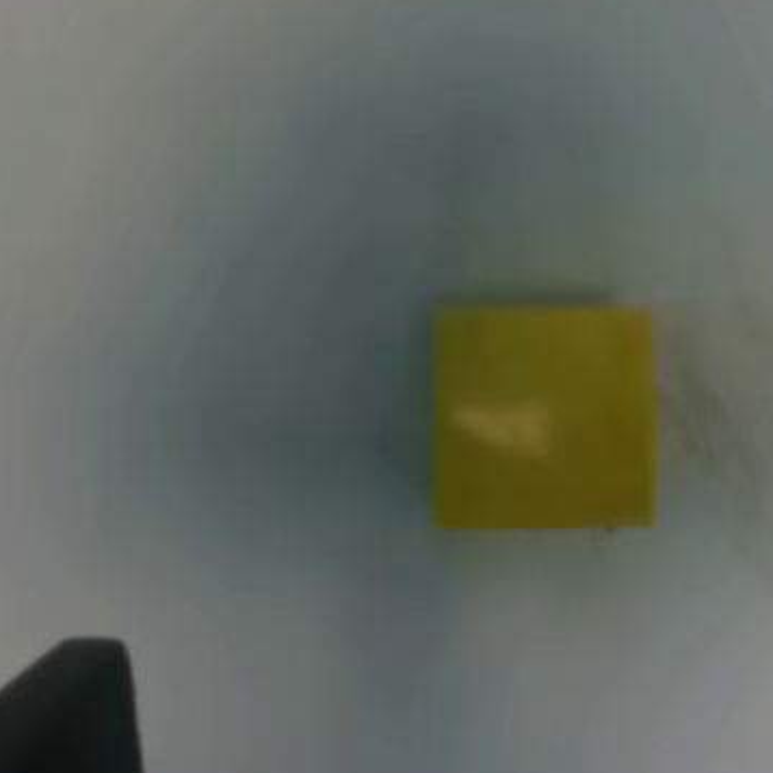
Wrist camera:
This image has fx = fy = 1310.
To fit around the yellow cube, the fingers should spread 4.0 cm.
The photo places the yellow cube at a depth of 23.7 cm.
